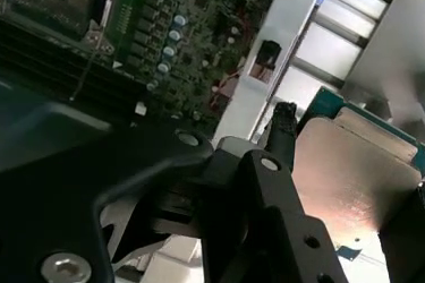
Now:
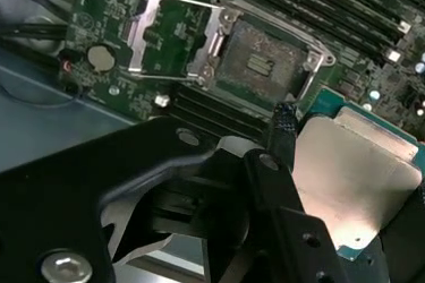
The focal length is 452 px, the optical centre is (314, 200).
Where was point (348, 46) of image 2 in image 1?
out of view
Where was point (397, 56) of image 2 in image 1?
out of view
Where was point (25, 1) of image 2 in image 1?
out of view
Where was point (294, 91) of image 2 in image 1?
[96, 16]
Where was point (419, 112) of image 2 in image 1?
[231, 40]
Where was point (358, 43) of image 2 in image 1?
out of view
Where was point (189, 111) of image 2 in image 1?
out of view
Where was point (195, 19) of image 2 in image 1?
out of view
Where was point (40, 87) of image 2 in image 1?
out of view
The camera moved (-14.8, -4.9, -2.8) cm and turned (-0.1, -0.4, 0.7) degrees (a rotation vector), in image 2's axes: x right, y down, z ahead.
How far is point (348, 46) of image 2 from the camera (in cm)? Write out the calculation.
Match in image 1: out of view, so can't triangulate
Depth by eye ≈ 34.7 cm
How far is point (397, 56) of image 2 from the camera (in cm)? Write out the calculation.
Match in image 1: out of view, so can't triangulate
Depth by eye ≈ 33.4 cm
